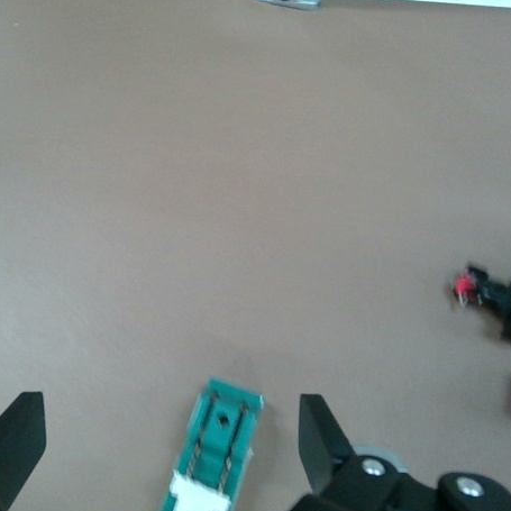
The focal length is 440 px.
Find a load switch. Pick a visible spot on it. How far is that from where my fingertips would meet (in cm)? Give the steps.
Where the fingertips would meet: pixel (171, 418), depth ≈ 16.4 cm
Load switch: pixel (215, 452), depth ≈ 28.9 cm
Ahead = object depth - fingertip depth = 28.9 - 16.4 = 12.5 cm
Right of the fingertips ≈ 2.1 cm
Down from the fingertips ≈ 7.0 cm
Total distance = sqrt(ahead^2 + right^2 + down^2) = sqrt(12.5^2 + 2.1^2 + 7.0^2) = 14.5 cm
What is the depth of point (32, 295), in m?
0.402
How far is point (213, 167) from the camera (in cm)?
45.0
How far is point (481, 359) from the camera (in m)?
0.340
